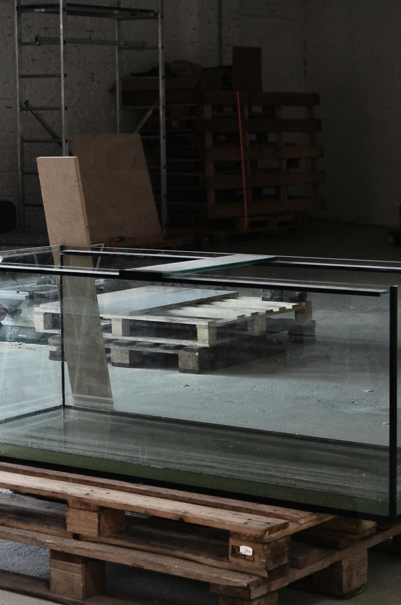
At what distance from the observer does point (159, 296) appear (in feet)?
10.8

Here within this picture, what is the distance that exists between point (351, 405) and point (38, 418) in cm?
121

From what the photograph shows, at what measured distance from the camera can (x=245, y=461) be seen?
326 cm

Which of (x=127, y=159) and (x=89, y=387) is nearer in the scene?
(x=89, y=387)

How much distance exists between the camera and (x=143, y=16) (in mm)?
11283

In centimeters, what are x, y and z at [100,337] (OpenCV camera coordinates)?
(-32, 11, 342)

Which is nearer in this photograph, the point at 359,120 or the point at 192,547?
the point at 192,547

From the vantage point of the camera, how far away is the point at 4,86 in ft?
38.4

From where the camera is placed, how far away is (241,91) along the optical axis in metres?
12.0

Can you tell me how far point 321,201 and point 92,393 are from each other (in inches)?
386

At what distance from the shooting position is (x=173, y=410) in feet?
11.4

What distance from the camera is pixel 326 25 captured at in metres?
14.9

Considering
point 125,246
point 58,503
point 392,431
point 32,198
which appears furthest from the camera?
point 32,198

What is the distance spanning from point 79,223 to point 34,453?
0.92 m

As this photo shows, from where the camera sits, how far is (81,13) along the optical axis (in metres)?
10.8

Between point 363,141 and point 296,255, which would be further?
point 363,141

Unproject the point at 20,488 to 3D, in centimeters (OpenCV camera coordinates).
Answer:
(-54, 56, 326)

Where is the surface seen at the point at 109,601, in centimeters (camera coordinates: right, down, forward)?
(-26, 85, 307)

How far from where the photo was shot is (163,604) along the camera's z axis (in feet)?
10.1

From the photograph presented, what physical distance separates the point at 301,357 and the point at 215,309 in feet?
1.05

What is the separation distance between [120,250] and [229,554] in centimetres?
143

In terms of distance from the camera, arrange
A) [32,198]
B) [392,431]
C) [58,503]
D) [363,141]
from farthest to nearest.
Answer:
[363,141] > [32,198] > [58,503] > [392,431]

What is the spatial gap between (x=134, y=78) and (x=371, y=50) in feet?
12.0
